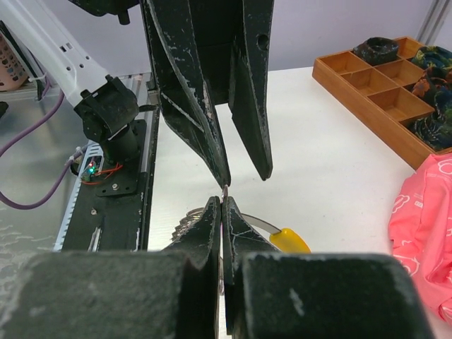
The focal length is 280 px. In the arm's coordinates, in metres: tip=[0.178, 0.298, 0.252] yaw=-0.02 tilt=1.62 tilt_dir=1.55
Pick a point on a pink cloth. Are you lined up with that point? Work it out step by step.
Pink cloth: pixel (421, 219)
Spot straight below the gripper: (233, 319)
Gap right in the image: about 0.246 m
Gap up in the image: about 0.101 m
Image right, in the arm's axes = (cos(yaw), sin(yaw)) = (cos(-0.02), sin(-0.02)) = (1.000, -0.020)
Image up, in the arm's axes = (-sin(yaw), cos(yaw)) = (0.020, 1.000)
Move = gap right * image right + gap up * image up = 0.246 * (1.000, -0.020) + 0.101 * (0.020, 1.000) = (0.248, 0.096) m
Goal = tip + move = (0.178, 0.298) + (0.248, 0.096) = (0.426, 0.394) m
Length of the move = sqrt(0.248^2 + 0.096^2) = 0.266 m
Lined up (within 0.02 m)? 0.266 >= 0.02, so no
